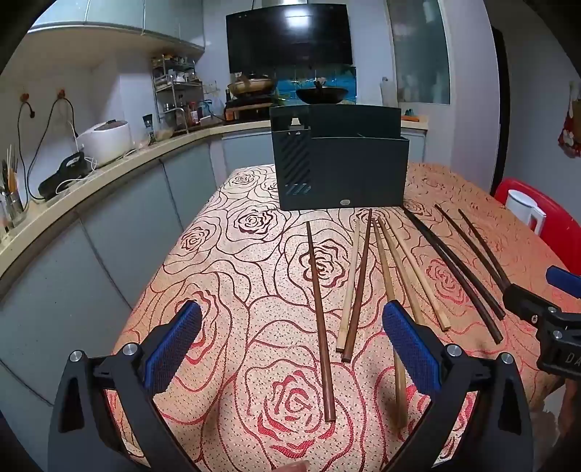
What's the depth of the spot at pixel (x=338, y=82) in this frame? In centimeters, please. Answer: 128.6
Camera-to-spot at pixel (x=213, y=63) range? In centimeters, please. Answer: 123.4
From this vantage point, how far off is the spot at pixel (x=276, y=224)? In centimeters, please. Answer: 32.2
depth check: the spot at pixel (x=284, y=274) vs the spot at pixel (x=117, y=245), which is farther Answer: spot at pixel (x=117, y=245)
What's the straight distance from the spot at pixel (x=284, y=274) over to the spot at pixel (x=276, y=224)? In centimeters, please. Answer: 10.8
How much distance lies between the spot at pixel (x=319, y=203) and the spot at pixel (x=213, y=63), point to point? In centimeters, please. Answer: 169.4
the depth at the spot at pixel (x=319, y=203)? In centimeters, please. Answer: 34.7
What depth does the camera see the spot at pixel (x=296, y=305) at? In centimeters, please. Answer: 19.6
